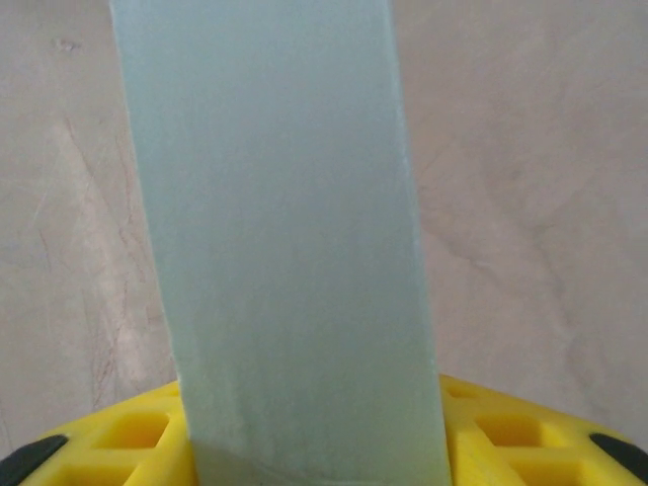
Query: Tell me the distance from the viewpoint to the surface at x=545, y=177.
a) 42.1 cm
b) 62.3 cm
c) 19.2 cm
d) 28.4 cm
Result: c
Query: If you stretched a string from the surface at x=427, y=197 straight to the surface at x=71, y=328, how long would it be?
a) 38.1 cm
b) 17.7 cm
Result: b
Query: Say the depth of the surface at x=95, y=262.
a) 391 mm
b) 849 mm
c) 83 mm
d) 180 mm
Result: d
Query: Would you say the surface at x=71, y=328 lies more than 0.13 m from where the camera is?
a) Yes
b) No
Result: a
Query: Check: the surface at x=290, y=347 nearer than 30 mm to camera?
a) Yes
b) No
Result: b
